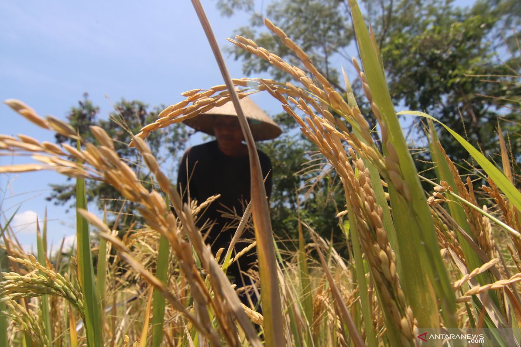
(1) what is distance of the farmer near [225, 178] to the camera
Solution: 1.692 m, roughly.
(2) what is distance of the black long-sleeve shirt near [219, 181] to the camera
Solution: 1.671 m, roughly.
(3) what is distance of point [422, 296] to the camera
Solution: 0.453 m, roughly.
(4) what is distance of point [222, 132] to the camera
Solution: 1.703 m, roughly.
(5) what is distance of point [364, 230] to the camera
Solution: 0.452 m, roughly.
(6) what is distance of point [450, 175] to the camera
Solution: 0.537 m, roughly.
